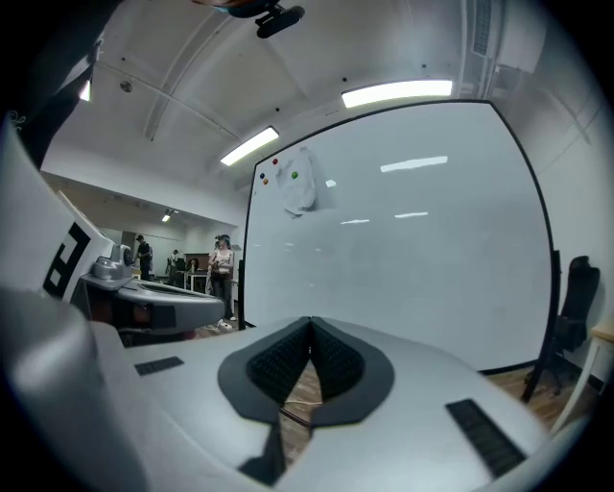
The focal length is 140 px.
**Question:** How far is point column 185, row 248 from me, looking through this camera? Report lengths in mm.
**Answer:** 4192 mm

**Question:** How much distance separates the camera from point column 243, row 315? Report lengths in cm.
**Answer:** 68 cm

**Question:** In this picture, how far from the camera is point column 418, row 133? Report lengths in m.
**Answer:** 0.34 m

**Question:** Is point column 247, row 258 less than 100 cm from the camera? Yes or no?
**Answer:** yes

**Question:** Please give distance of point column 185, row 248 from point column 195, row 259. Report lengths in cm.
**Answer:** 113 cm

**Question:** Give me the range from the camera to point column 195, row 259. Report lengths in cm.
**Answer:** 367 cm

